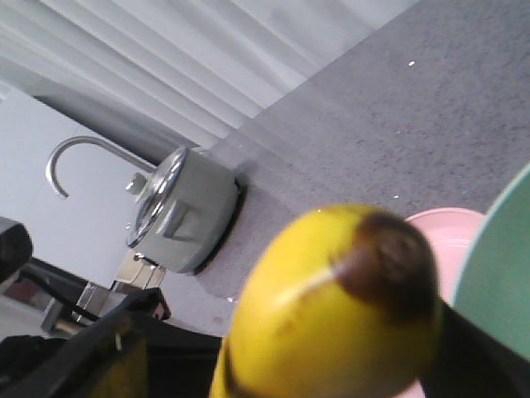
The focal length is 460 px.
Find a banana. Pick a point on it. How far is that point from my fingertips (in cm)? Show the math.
Where the fingertips would meet: at (279, 340), depth: about 11.7 cm
Banana: at (333, 330), depth: about 7.5 cm
Forward = object depth - fingertip depth = 7.5 - 11.7 = -4.2 cm
Right of the fingertips: about 0.8 cm
Down from the fingertips: about -1.3 cm
Total distance = sqrt(forward^2 + right^2 + down^2) = sqrt((-4.2)^2 + 0.8^2 + (-1.3)^2) = 4.5 cm
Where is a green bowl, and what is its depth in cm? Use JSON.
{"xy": [512, 292], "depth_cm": 22.8}
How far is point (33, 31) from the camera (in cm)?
122.3
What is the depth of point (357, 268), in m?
0.073
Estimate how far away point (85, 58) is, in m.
1.247
